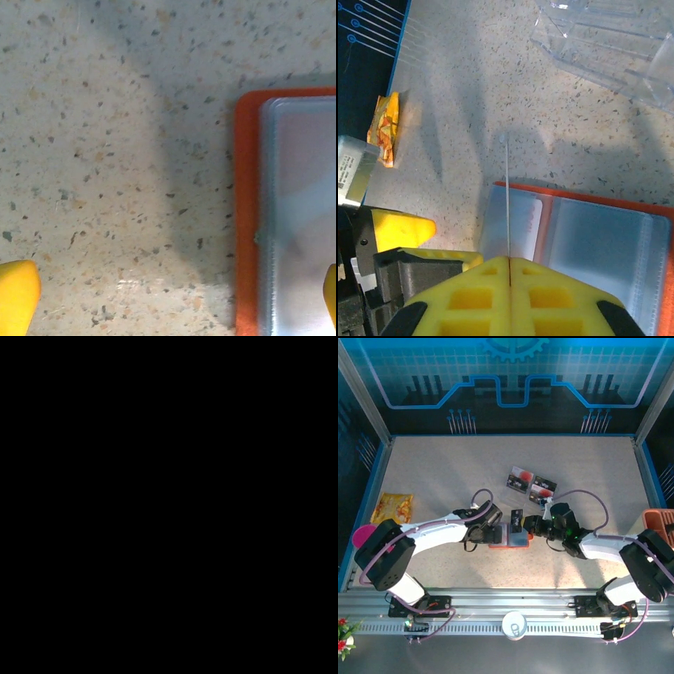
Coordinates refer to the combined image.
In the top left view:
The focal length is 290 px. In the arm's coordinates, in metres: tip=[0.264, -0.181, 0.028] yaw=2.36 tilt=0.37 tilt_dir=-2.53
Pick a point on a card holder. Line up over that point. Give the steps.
Card holder: at (245, 218)
Going straight down, the gripper lands at: (177, 256)
Offset right in the image ≈ 0.024 m
Offset up in the image ≈ 0.017 m
Image right, in the arm's axes = (cos(yaw), sin(yaw)) = (cos(2.36), sin(2.36)) = (-0.710, 0.704)
Image up, in the arm's axes = (-sin(yaw), cos(yaw)) = (-0.704, -0.710)
Move = offset right × image right + offset up × image up = 0.024 × (-0.710, 0.704) + 0.017 × (-0.704, -0.710) = (-0.029, 0.005) m
Target = tip + move = (0.264, -0.181) + (-0.029, 0.005) = (0.235, -0.176) m
Length of the move = √((-0.029)² + 0.005²) = 0.029 m
Already lined up (within 0.02 m)? 0.029 ≥ 0.02, so no
